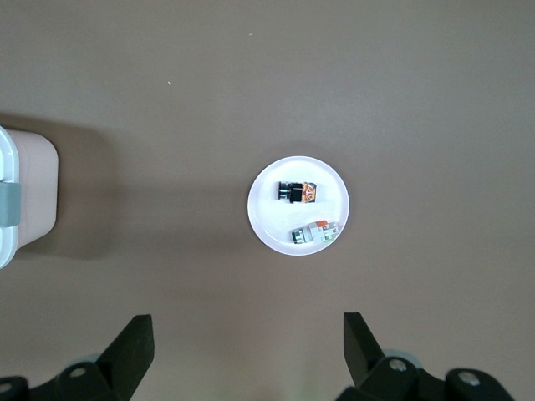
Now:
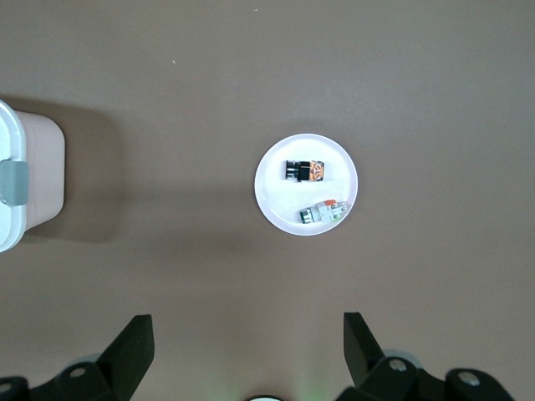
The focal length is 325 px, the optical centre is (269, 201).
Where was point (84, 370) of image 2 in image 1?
on the gripper
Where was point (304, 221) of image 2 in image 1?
[296, 242]
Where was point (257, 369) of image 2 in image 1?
[248, 386]
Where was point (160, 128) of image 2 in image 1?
[154, 147]
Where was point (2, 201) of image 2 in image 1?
out of view
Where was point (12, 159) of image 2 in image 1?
[4, 180]
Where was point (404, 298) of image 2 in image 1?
[393, 317]
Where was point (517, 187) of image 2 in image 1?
[504, 210]
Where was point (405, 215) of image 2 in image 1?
[395, 237]
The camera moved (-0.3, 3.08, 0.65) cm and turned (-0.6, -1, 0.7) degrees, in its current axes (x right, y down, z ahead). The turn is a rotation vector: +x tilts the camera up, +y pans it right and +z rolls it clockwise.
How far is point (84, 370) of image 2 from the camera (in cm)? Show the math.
In image 1: it moves with the camera, so can't triangulate
Estimated depth ≈ 10.4 cm
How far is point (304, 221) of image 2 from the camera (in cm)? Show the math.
In image 1: (296, 242)
Lens distortion: small
Corrected for the turn = (296, 242) rotated by (0.6, 1, -0.7) degrees = (302, 238)
Shift in y = 238 - 221 = 17 px
Pixels from centre = 238 - 201 = 37 px
Depth = (focal length · move down - pixels from centre · move ahead) / shift = (325 · 3.08 - 37 · 0.65) / 17 = (1001 - 24.05) / 17 = 976.95 / 17 = 57.5 cm
